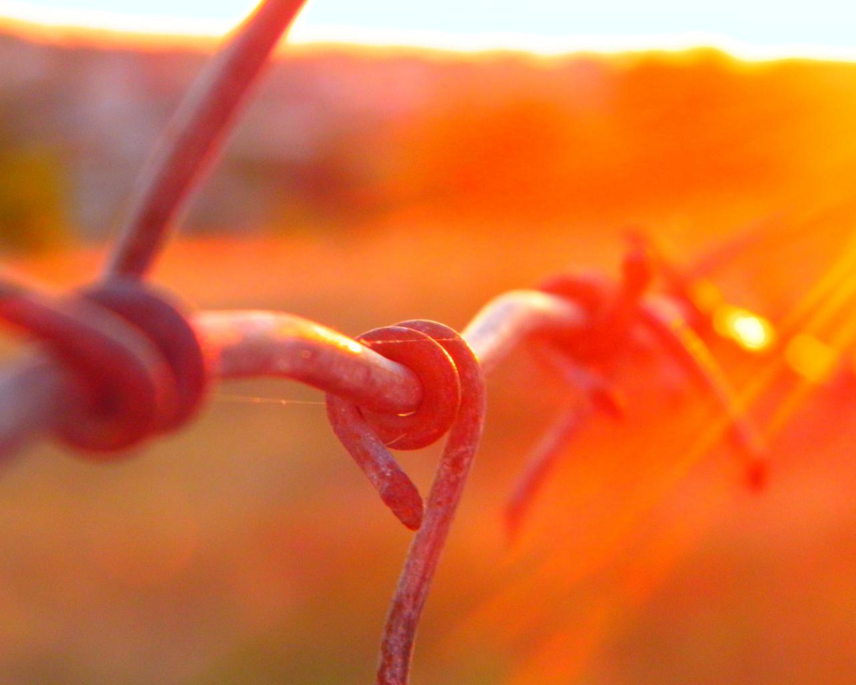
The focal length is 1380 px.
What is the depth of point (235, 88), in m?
0.08
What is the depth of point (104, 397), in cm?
7.0
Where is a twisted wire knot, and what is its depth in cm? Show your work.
Position in the image: (400, 427)
Edges: (382, 499), (419, 323)
Size in pixels = √((419 - 382)² + (499 - 323)²) = 180 px
Actual size ≈ 1.2 cm
Distance from the camera = focal length · actual size / size in pixels = 1380 · 1.2 / 180 = 9.2 cm
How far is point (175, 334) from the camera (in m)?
0.07
